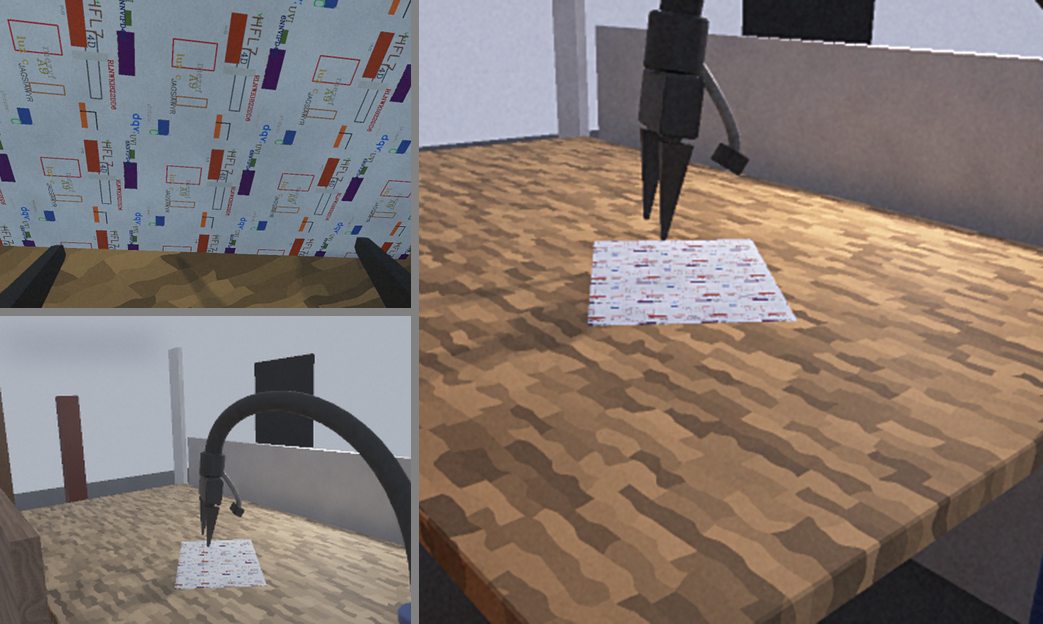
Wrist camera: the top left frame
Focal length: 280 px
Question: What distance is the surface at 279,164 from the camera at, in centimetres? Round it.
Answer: It's roughly 15 centimetres from the lens.

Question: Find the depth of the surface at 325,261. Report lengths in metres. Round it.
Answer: Somewhere near 0.20 metres.

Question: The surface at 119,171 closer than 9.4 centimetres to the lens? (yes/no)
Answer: No.

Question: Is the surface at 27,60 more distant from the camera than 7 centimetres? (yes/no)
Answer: Yes.

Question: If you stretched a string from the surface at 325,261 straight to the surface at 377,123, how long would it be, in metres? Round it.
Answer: ~0.11 metres

